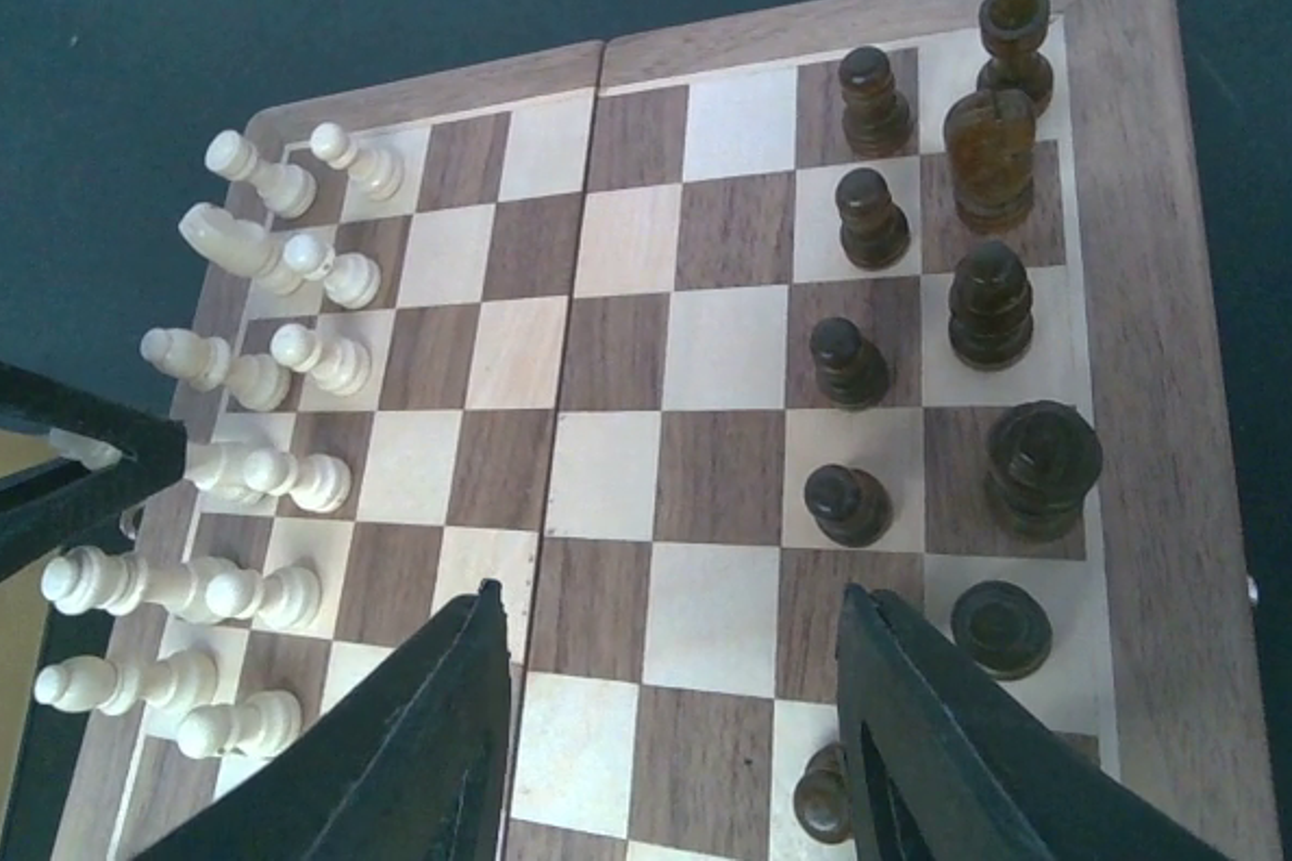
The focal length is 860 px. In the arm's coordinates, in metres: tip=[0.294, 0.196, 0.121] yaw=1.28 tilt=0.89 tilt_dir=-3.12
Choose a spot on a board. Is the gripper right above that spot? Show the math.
Board: pixel (649, 427)
Going straight down, the gripper lands at: (826, 654)
Gap right in the picture ~ -0.038 m
Gap up in the picture ~ 0.051 m
Picture right, in the arm's axes = (cos(yaw), sin(yaw)) = (cos(1.28), sin(1.28)) = (0.287, 0.958)
Picture up, in the arm's axes = (-sin(yaw), cos(yaw)) = (-0.958, 0.287)
Move = gap right * picture right + gap up * picture up = -0.038 * (0.287, 0.958) + 0.051 * (-0.958, 0.287) = (-0.060, -0.022) m
Goal = tip + move = (0.294, 0.196) + (-0.060, -0.022) = (0.234, 0.174) m
Length of the move = sqrt((-0.060)**2 + (-0.022)**2) = 0.064 m
Lined up (within 0.02 m)? 0.064 >= 0.02, so no
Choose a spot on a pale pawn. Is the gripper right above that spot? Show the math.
Pale pawn: pixel (288, 188)
Going straight down, the gripper lands at: (826, 654)
Gap right in the picture ~ -0.158 m
Gap up in the picture ~ 0.140 m
Picture right, in the arm's axes = (cos(yaw), sin(yaw)) = (cos(1.28), sin(1.28)) = (0.287, 0.958)
Picture up, in the arm's axes = (-sin(yaw), cos(yaw)) = (-0.958, 0.287)
Move = gap right * picture right + gap up * picture up = -0.158 * (0.287, 0.958) + 0.140 * (-0.958, 0.287) = (-0.179, -0.111) m
Goal = tip + move = (0.294, 0.196) + (-0.179, -0.111) = (0.115, 0.085) m
Length of the move = sqrt((-0.179)**2 + (-0.111)**2) = 0.211 m
Lined up (within 0.02 m)? 0.211 >= 0.02, so no
